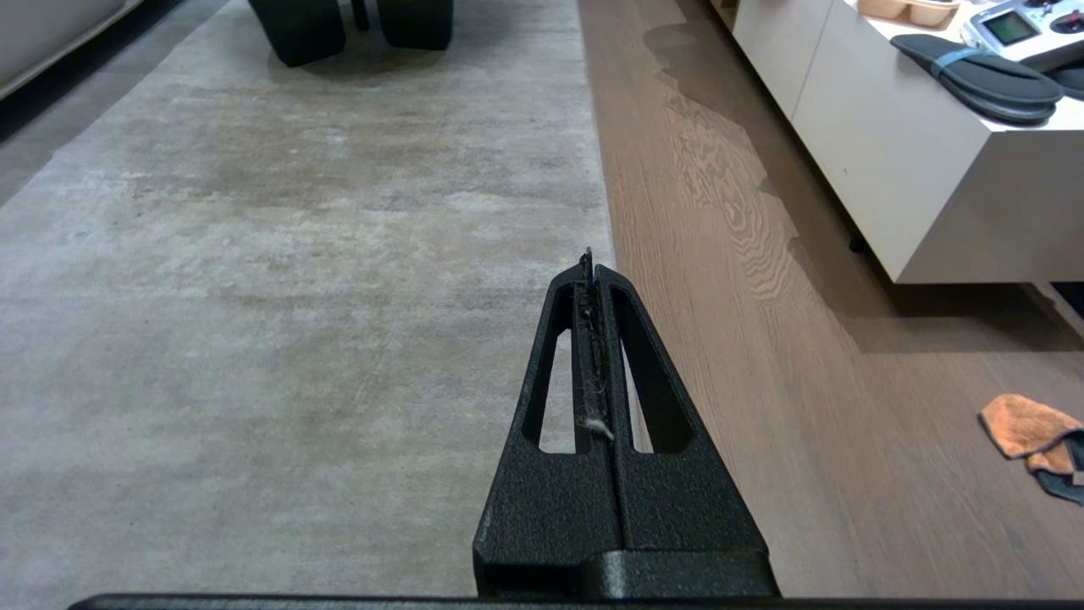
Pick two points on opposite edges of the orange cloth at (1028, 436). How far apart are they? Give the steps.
True size ≈ 9.2 cm
Opposite edges: (1021, 456), (1041, 403)
Apparent size = √((1041 - 1021)² + (456 - 403)²) = 57 px
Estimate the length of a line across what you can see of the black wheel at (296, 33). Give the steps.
True size ≈ 24.5 cm
Opposite edges: (265, 33), (344, 33)
Apparent size = 344 - 265 = 79 px
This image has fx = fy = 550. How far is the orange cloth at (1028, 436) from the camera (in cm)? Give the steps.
Distance = focal length · true size / apparent size = 550 · 9.2 / 57 = 88.8 cm
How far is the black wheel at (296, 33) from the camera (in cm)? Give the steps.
Distance = focal length · true size / apparent size = 550 · 24.5 / 79 = 170.6 cm
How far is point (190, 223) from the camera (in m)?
1.226
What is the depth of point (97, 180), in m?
1.338
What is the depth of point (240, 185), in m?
1.328
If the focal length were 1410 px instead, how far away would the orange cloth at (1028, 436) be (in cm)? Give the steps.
Distance = focal length · true size / apparent size = 1410 · 9.2 / 57 = 227.6 cm
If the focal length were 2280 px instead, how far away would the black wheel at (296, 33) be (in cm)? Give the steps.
Distance = focal length · true size / apparent size = 2280 · 24.5 / 79 = 707.1 cm
